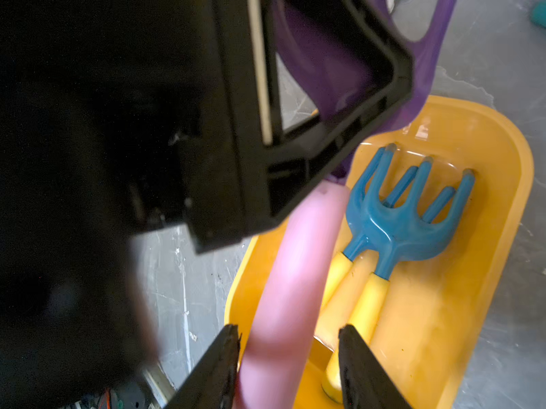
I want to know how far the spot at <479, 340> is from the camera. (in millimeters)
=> The spot at <479, 340> has a depth from the camera of 170 mm.
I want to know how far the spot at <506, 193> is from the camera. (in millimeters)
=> The spot at <506, 193> has a depth from the camera of 142 mm.
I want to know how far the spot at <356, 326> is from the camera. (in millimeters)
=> The spot at <356, 326> has a depth from the camera of 188 mm.
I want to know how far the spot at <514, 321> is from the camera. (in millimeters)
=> The spot at <514, 321> has a depth from the camera of 163 mm.
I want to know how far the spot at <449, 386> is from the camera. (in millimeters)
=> The spot at <449, 386> has a depth from the camera of 125 mm.
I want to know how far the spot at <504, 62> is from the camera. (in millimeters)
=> The spot at <504, 62> has a depth from the camera of 209 mm.
